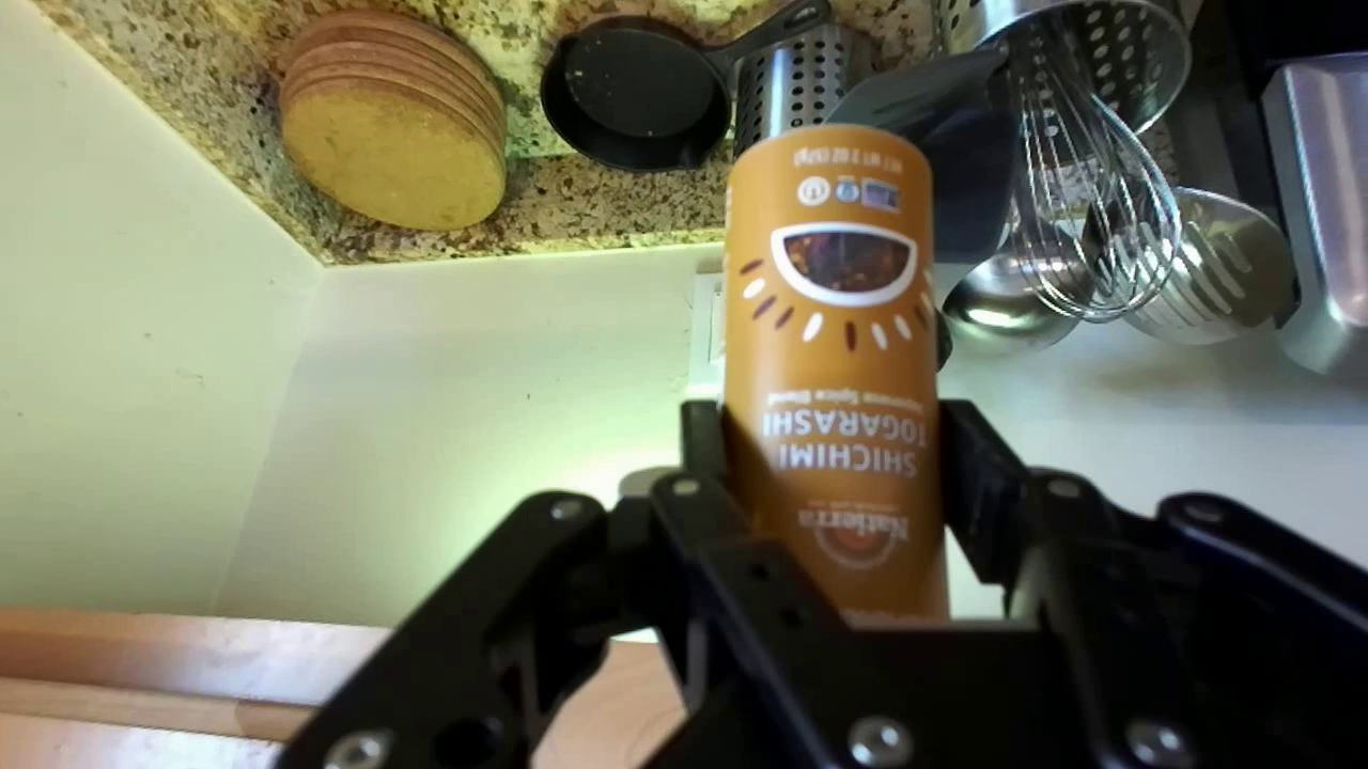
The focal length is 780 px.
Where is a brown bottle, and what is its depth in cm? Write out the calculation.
Pixel: (828, 391)
Edge pixels: (725, 380), (934, 372)
Size in the image = sqrt((934 - 725)^2 + (380 - 372)^2) = 209 px
True size: about 4.1 cm
Distance = focal length * true size / size in the image = 780 * 4.1 / 209 = 15.3 cm
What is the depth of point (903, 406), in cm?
14.8
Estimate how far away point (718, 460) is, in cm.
13.7
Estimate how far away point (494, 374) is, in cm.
69.3
